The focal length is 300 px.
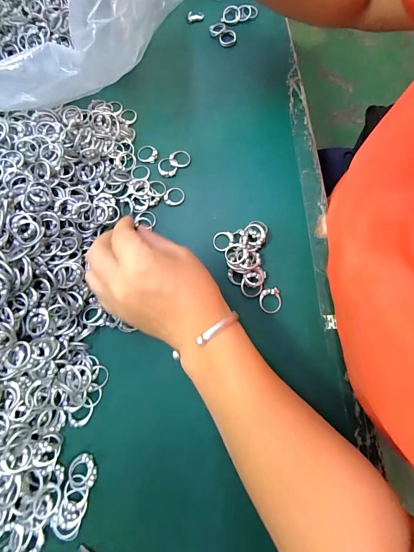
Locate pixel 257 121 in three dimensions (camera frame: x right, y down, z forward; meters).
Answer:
(0.059, -0.184, 0.314)

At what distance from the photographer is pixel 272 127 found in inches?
12.28

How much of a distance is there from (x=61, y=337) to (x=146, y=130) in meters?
0.231

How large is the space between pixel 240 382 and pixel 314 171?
0.225 m

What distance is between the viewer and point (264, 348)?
0.302 metres

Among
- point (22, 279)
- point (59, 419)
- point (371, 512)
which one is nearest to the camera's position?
point (371, 512)

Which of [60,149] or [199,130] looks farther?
[199,130]

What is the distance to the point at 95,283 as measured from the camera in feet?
0.770

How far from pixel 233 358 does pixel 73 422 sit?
0.172 m

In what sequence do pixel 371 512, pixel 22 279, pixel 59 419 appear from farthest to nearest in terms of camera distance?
pixel 59 419, pixel 22 279, pixel 371 512

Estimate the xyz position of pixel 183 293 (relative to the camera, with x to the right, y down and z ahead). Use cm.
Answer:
(-1.6, 0.7, 21.8)

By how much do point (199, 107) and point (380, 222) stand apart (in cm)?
23.5

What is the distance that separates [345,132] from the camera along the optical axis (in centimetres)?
106.0

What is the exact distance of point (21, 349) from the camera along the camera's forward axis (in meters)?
0.263

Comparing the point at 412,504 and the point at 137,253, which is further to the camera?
the point at 412,504

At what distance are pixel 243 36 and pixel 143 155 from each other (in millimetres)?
200

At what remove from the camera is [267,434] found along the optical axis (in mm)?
213

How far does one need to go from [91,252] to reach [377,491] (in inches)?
9.59

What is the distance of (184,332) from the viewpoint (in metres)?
0.224

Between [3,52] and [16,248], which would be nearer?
[16,248]

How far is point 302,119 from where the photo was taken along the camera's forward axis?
12.17 inches

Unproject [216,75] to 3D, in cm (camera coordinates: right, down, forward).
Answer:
(1.2, -24.9, 32.0)

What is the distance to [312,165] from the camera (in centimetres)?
30.6
